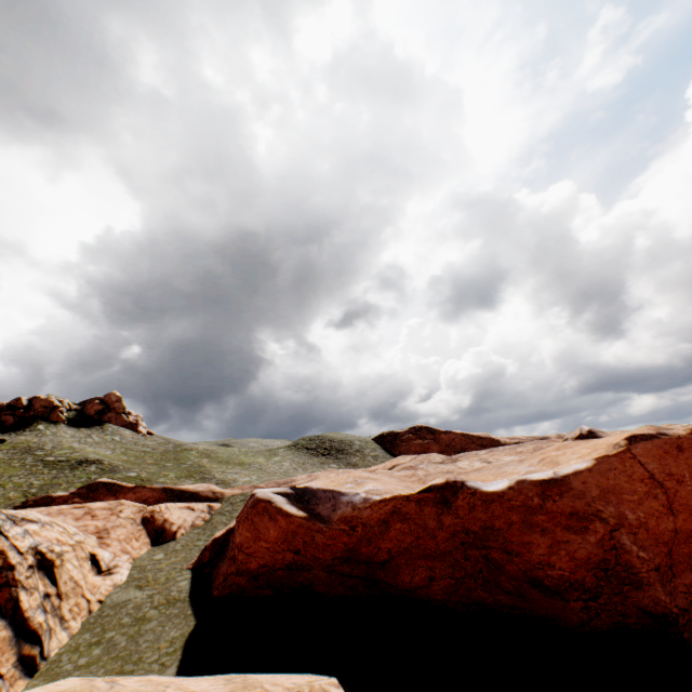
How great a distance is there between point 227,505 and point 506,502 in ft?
87.7

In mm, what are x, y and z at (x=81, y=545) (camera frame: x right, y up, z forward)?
(-14983, -11306, 19609)

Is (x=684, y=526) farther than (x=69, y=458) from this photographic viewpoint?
No

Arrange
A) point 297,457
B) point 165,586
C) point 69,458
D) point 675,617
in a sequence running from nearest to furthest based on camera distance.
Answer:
point 675,617 → point 165,586 → point 69,458 → point 297,457

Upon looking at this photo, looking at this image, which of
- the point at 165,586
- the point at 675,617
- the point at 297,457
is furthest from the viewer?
the point at 297,457

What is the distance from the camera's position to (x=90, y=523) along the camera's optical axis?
80.6ft

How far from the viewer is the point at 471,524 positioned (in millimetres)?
16500

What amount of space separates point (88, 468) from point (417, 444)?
162ft

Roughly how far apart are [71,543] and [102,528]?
5907mm

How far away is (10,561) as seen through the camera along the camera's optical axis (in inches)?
609

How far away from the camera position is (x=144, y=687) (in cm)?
1117

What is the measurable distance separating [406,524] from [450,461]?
11.9 meters

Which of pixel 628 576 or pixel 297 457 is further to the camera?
pixel 297 457

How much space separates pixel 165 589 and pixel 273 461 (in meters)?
35.5

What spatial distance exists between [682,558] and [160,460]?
184 ft

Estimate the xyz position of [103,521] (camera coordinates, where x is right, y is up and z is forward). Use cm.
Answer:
(-1752, -1268, 2497)

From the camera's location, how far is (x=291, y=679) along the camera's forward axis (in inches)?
455

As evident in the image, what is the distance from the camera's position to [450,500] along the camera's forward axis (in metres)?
16.8

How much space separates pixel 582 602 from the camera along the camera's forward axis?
15281mm

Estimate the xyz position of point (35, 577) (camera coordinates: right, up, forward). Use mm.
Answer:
(-14249, -10631, 15859)

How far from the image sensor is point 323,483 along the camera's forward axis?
20.5m

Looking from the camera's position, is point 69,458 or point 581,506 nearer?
point 581,506

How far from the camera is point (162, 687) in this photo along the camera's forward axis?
11266 mm
